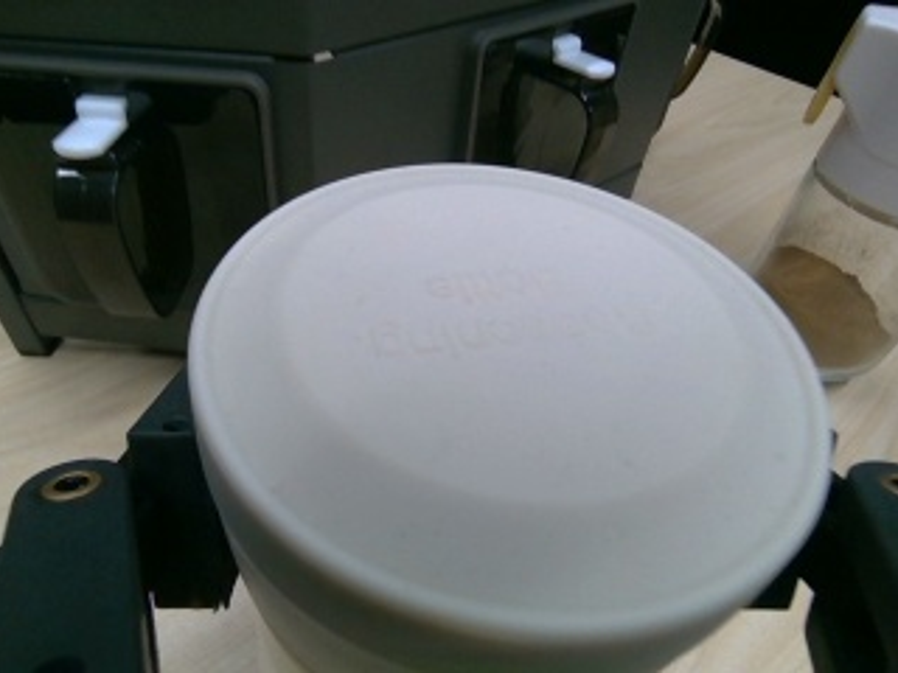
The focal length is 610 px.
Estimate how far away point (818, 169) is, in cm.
22.1
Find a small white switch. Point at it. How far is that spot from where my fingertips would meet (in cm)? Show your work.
Where the fingertips would meet: at (450, 377), depth ≈ 11.4 cm
Small white switch: at (99, 127), depth ≈ 15.2 cm
Ahead = object depth − fingertip depth = 15.2 − 11.4 = 3.8 cm
Right of the fingertips ≈ -8.5 cm
Down from the fingertips ≈ -6.0 cm
Total distance = √(ahead² + right² + down²) = √(3.8² + (-8.5)² + (-6.0)²) = 11.1 cm
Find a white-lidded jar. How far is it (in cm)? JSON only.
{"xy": [512, 413], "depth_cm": 6.8}
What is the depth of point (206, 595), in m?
0.09
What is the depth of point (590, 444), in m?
0.07
